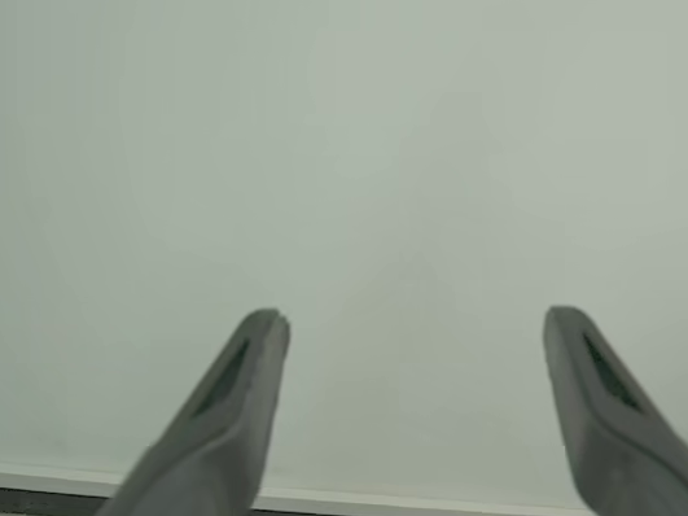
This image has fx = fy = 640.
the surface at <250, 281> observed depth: 64.2 centimetres
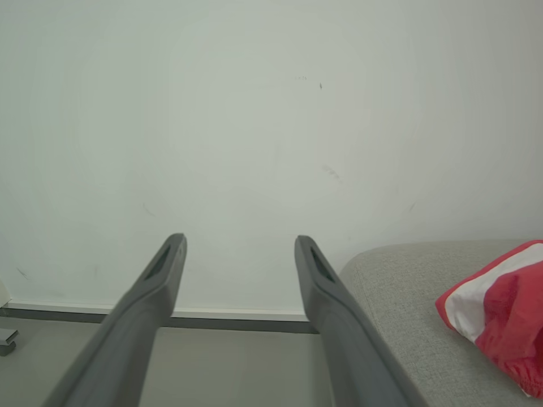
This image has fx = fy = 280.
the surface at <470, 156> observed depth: 54.9 centimetres
